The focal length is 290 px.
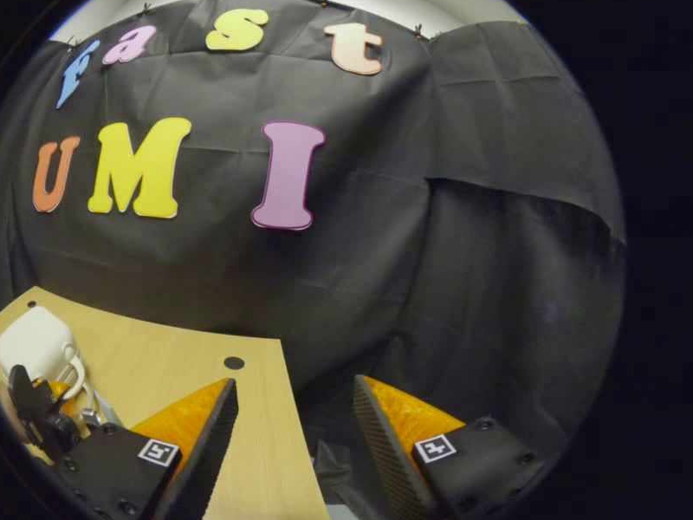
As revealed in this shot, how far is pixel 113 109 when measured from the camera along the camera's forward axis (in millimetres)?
508

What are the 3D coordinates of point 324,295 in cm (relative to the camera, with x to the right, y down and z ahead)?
(-6.3, 11.9, 83.6)

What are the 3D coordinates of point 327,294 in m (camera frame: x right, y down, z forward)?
(-0.056, 0.113, 0.836)

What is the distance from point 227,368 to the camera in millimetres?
631

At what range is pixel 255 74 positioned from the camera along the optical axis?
61.3 centimetres

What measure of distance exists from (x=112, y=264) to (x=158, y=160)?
0.37 meters

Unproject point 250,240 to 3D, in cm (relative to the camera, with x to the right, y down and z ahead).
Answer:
(-25.2, -6.3, 72.8)

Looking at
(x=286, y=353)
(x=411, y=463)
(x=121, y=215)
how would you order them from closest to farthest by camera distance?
(x=411, y=463), (x=121, y=215), (x=286, y=353)

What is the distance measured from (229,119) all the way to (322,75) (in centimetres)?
30.7

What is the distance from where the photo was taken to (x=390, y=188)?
0.82 m

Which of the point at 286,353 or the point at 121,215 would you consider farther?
the point at 286,353

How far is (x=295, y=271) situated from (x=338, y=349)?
339 millimetres

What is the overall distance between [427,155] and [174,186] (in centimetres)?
75.8

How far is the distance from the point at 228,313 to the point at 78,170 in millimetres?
704

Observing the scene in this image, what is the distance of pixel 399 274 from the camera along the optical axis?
90.4 centimetres

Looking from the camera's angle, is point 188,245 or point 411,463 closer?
point 411,463

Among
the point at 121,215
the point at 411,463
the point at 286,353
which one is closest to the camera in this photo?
the point at 411,463

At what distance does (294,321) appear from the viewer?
829mm

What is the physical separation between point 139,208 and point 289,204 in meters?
0.42

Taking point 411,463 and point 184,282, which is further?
point 184,282

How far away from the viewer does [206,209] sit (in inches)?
26.38

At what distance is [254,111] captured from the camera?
2.103 ft

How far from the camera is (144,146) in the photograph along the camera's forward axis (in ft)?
1.87
